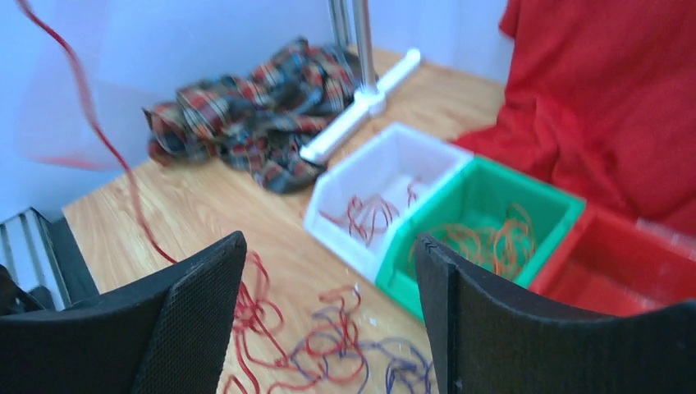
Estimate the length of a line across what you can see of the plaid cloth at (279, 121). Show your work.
Real span ≈ 30.9 cm
Edges: (189, 160), (353, 90)
Span in pixels = √((353 - 189)² + (160 - 90)²) = 178 px
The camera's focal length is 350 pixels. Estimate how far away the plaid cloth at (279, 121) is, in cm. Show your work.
Distance = focal length · real span / span in pixels = 350 · 30.9 / 178 = 60.8 cm
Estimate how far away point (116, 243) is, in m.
0.508
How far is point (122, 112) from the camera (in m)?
0.622
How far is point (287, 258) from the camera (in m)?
0.444
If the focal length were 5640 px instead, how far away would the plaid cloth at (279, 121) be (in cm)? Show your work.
Distance = focal length · real span / span in pixels = 5640 · 30.9 / 178 = 979.1 cm
